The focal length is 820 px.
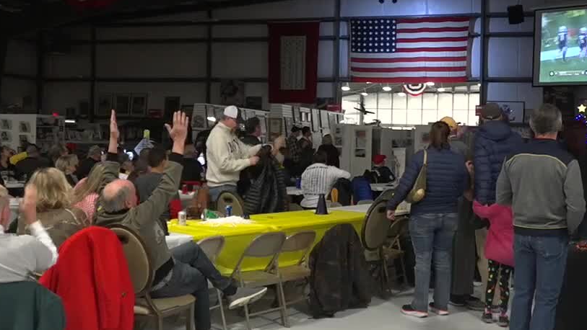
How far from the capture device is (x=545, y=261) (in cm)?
438

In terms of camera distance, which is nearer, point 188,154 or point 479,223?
point 479,223

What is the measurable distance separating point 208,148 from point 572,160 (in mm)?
3352

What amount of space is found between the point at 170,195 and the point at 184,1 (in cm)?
1515

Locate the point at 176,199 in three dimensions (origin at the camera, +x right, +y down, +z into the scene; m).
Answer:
(-0.90, 0.27, 6.35)

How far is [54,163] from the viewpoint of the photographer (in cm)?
773

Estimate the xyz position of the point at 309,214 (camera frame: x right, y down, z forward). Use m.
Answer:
(0.13, 0.41, 6.84)

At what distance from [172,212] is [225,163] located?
707mm

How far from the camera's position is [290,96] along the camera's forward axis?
791 inches

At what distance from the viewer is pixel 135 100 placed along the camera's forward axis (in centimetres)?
2152

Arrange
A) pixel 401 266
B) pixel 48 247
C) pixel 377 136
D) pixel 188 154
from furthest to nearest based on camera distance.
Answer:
pixel 377 136, pixel 188 154, pixel 401 266, pixel 48 247

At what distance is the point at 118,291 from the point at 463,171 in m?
2.98

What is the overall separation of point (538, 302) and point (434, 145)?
6.16ft

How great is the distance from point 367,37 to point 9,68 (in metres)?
9.34

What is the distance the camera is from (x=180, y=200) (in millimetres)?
7500

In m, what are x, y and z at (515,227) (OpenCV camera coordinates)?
(1.21, 0.34, 4.50)

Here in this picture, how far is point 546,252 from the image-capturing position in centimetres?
437

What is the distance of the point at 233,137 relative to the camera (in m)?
7.02

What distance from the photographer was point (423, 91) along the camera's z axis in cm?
2031

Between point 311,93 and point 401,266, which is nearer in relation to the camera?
point 401,266

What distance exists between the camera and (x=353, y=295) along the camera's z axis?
21.2 feet

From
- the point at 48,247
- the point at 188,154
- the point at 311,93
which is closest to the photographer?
the point at 48,247

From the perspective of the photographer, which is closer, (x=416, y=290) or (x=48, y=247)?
(x=48, y=247)
